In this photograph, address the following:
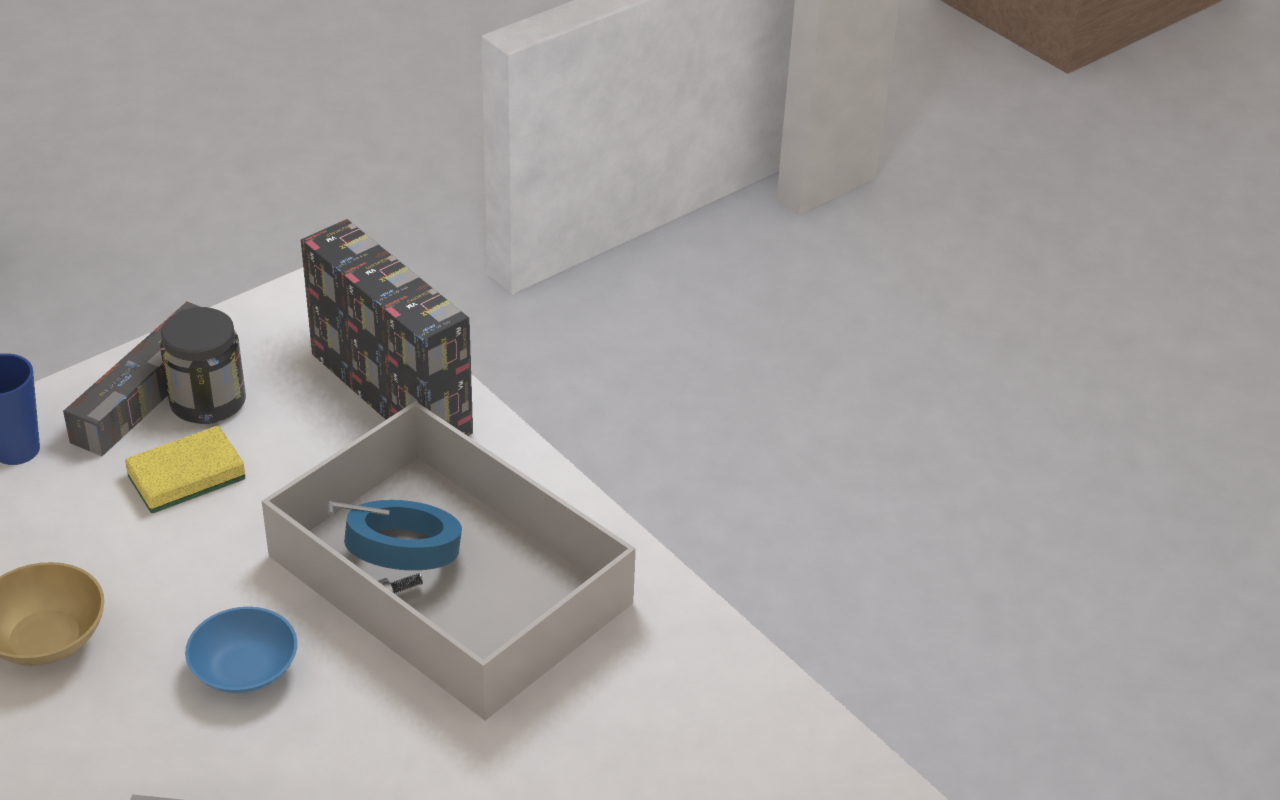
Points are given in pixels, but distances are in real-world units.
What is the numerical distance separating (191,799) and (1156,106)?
8.395 ft

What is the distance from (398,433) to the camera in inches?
79.75

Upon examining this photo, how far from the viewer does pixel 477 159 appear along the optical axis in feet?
11.589

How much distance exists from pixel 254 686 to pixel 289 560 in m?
0.168

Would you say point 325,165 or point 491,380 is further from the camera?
point 325,165

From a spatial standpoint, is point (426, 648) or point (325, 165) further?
point (325, 165)

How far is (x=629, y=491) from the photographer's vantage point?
2.914m

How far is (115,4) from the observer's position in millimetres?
3887

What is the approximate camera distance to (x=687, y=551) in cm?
282.6

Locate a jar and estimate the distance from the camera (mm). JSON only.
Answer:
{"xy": [202, 365], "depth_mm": 2048}

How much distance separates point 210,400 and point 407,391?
21.0cm

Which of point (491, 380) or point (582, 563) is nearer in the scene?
point (582, 563)

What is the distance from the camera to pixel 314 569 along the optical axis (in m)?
1.909

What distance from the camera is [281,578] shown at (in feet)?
6.376

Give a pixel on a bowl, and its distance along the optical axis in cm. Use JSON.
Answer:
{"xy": [241, 649], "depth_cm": 186.9}

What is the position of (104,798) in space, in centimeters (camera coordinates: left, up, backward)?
(46.4, -34.5, -174.2)

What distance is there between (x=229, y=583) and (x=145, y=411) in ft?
0.877

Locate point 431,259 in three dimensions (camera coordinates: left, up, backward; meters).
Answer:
(0.343, 0.231, -3.312)

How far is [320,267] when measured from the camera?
2.082m
